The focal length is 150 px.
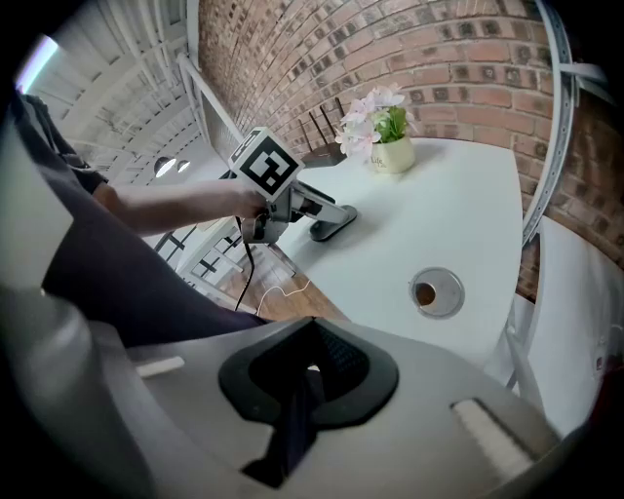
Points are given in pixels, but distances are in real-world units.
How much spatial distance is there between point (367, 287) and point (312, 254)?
0.396 ft

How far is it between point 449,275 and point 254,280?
5.444 feet

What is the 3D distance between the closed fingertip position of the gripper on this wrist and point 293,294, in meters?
1.135

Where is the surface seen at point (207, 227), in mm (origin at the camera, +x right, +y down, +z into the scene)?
(-773, -125, 907)

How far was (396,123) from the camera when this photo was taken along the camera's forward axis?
0.792ft

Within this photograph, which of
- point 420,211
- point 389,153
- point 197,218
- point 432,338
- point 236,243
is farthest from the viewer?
point 236,243

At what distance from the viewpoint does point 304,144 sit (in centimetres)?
92.5

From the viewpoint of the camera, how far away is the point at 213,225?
882mm

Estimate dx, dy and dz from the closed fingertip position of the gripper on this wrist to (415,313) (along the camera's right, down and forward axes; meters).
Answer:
(0.118, 0.023, 0.030)

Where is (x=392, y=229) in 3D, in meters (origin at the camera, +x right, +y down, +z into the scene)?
(0.124, -0.025, 0.223)

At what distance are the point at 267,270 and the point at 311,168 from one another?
1.217 m

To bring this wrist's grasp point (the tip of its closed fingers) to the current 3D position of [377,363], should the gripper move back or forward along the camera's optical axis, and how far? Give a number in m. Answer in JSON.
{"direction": "back", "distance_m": 0.055}

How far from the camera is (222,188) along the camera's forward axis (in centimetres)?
17.6

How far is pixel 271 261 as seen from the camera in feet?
5.252

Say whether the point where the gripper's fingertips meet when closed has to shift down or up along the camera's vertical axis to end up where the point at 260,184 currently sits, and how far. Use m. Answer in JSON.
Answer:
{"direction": "up", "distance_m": 0.124}

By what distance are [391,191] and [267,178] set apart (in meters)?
0.250

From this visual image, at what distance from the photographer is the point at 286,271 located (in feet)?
4.125

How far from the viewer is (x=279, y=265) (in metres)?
1.191

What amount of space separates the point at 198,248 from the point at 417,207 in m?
1.057

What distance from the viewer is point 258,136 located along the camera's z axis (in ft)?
0.440

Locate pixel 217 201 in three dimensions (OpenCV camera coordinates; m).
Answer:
(-0.137, -0.061, 0.179)

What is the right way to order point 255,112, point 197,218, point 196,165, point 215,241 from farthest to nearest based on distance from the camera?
1. point 196,165
2. point 255,112
3. point 215,241
4. point 197,218

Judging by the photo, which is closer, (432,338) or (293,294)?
(432,338)

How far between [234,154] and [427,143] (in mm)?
534

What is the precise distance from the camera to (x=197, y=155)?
3539 mm

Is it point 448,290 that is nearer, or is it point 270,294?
point 448,290

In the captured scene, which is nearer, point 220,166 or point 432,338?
point 432,338
